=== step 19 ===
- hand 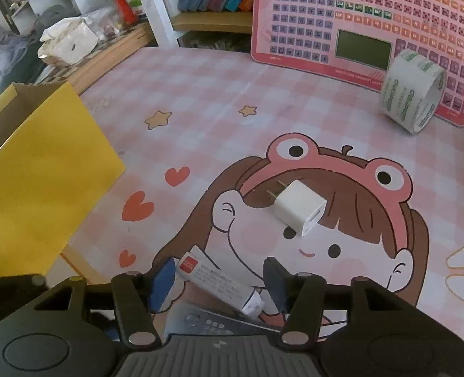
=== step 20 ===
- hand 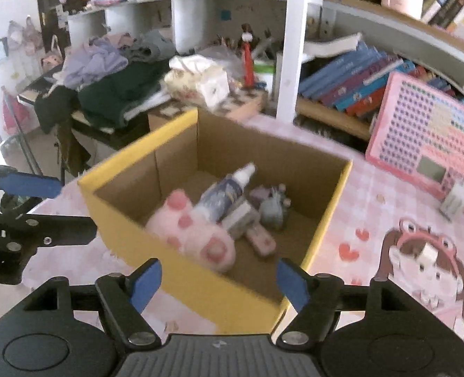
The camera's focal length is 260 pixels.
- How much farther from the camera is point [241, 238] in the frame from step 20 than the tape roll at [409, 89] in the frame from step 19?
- 158 millimeters.
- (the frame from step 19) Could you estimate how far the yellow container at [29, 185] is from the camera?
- 165 millimeters.
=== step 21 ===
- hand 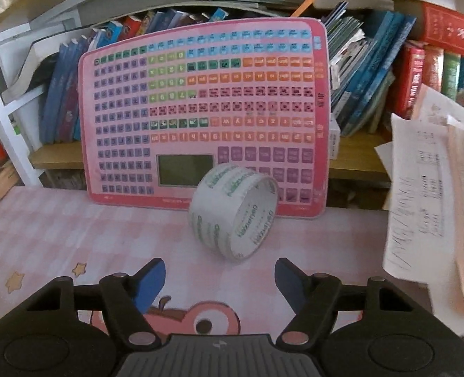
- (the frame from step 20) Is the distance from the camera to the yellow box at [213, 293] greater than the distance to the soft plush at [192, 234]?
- No.
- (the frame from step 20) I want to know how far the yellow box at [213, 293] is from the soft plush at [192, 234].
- 82 millimeters.
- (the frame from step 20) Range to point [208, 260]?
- 258 millimeters.
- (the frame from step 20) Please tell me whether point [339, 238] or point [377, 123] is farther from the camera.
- Point [377, 123].
